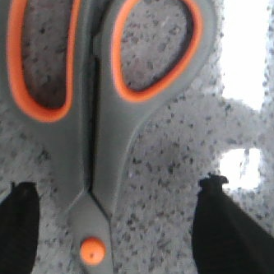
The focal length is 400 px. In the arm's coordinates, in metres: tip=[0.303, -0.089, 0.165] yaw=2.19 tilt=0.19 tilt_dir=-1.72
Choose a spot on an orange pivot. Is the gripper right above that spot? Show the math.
Orange pivot: at (93, 251)
Going straight down, the gripper lands at: (129, 161)
Offset right in the image ≈ -0.012 m
Offset up in the image ≈ -0.038 m
Image right, in the arm's axes = (cos(yaw), sin(yaw)) = (cos(2.19), sin(2.19)) = (-0.580, 0.814)
Image up, in the arm's axes = (-sin(yaw), cos(yaw)) = (-0.814, -0.580)
Move = offset right * image right + offset up * image up = -0.012 * (-0.580, 0.814) + (-0.038) * (-0.814, -0.580) = (0.038, 0.012) m
New position = tip + move = (0.303, -0.089) + (0.038, 0.012) = (0.341, -0.077) m
Distance to move = sqrt(0.038^2 + 0.012^2) = 0.040 m
Lined up (within 0.02 m)? 0.040 >= 0.02, so no
